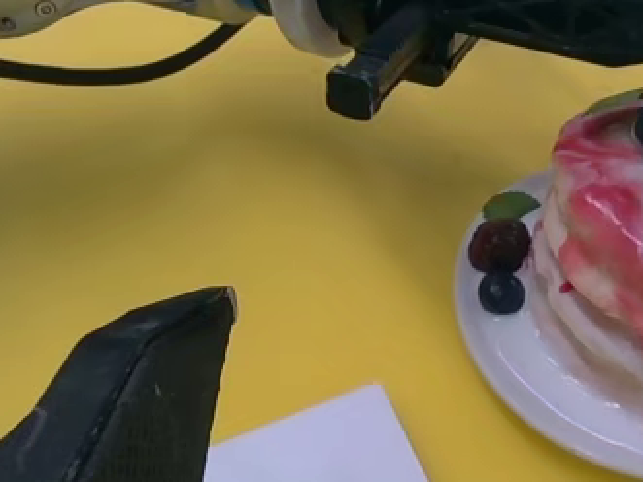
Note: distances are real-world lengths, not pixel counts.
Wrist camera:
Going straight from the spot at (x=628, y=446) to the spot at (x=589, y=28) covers 0.11m.
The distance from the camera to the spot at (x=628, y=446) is 0.20m.
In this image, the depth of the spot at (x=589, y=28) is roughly 0.19m.
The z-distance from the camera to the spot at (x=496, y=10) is 0.19m.
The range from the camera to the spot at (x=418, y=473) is 0.21m.
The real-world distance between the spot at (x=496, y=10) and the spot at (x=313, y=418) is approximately 0.12m.
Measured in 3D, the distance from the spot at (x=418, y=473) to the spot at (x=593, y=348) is 0.06m.
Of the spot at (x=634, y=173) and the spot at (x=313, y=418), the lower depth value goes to the spot at (x=634, y=173).
